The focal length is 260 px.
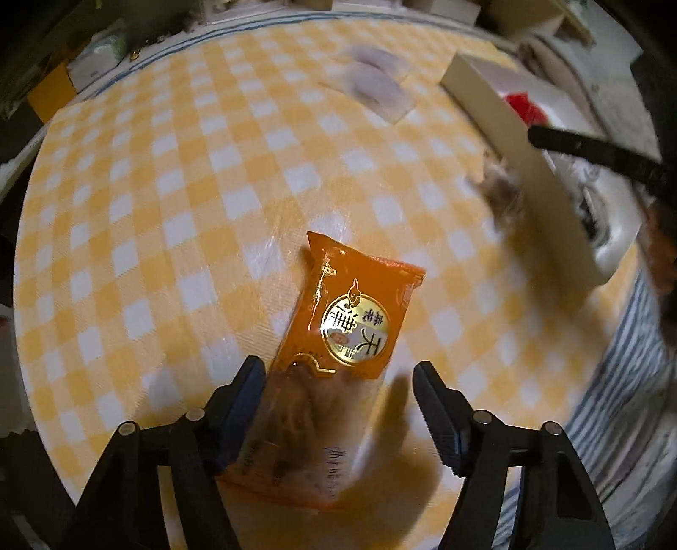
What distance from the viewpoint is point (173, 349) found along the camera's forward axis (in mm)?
134

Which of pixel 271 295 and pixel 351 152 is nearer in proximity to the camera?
pixel 271 295

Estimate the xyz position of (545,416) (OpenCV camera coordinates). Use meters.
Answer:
(0.175, 0.105, 0.167)

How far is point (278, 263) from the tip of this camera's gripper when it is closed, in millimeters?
69

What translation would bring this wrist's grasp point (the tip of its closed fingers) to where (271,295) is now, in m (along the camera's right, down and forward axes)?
(-0.040, -0.033, 0.022)

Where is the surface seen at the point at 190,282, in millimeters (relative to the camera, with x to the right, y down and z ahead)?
(-89, -6, 145)

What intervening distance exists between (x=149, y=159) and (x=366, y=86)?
0.668 ft

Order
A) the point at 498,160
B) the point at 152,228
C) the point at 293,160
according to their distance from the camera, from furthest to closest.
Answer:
the point at 498,160 > the point at 293,160 > the point at 152,228

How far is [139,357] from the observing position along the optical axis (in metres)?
0.127

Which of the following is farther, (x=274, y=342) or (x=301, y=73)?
(x=301, y=73)

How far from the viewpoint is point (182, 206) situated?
15.3 cm

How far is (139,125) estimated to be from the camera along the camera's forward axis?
0.514 ft

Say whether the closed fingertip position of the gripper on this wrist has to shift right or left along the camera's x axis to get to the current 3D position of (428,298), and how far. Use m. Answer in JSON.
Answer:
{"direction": "right", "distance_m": 0.056}

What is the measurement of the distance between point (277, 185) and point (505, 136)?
0.218m

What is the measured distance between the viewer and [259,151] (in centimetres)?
17.5

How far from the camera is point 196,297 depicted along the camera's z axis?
144 mm

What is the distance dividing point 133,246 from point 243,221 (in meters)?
0.080

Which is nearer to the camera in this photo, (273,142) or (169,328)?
(169,328)

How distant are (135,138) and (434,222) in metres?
0.258

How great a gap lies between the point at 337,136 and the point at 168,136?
14.0 cm

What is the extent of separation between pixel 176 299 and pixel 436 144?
23.7cm

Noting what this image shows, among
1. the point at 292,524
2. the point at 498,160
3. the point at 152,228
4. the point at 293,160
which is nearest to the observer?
the point at 292,524

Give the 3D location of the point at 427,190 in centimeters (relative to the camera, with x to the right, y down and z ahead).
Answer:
(6.6, -7.8, 19.1)

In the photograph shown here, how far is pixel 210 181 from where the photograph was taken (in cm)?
16.2

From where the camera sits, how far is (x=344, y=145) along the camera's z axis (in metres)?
0.187

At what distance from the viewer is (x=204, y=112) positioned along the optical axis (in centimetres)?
17.3

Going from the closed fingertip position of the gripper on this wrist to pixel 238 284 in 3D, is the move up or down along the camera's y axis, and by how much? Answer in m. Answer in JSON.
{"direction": "up", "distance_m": 0.040}
